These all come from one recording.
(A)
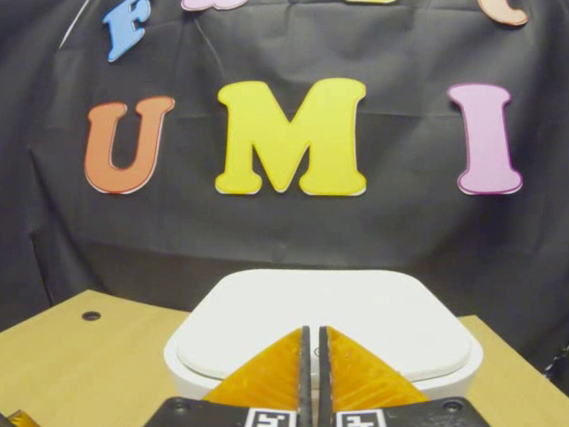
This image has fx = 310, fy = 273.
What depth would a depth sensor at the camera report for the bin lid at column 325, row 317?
That's 8.0 inches.

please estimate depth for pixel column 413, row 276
24.6 inches.

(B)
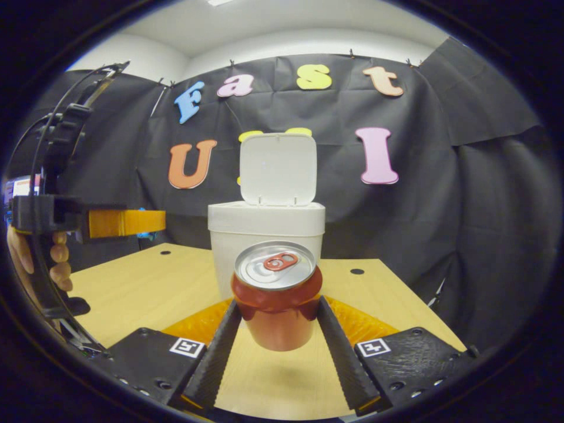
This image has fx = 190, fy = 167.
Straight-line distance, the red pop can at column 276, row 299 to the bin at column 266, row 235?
My estimate is 7.5 inches.

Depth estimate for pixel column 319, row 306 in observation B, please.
It's about 4.8 inches away.

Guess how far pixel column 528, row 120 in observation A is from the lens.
Its depth is about 19.7 inches.

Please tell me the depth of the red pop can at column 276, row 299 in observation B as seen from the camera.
I'd say 3.8 inches.

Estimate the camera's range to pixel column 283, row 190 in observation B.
Depth: 18.2 inches.

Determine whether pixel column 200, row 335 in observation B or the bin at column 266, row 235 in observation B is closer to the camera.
Pixel column 200, row 335 in observation B is nearer the lens.

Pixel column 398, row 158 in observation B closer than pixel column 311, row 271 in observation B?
no

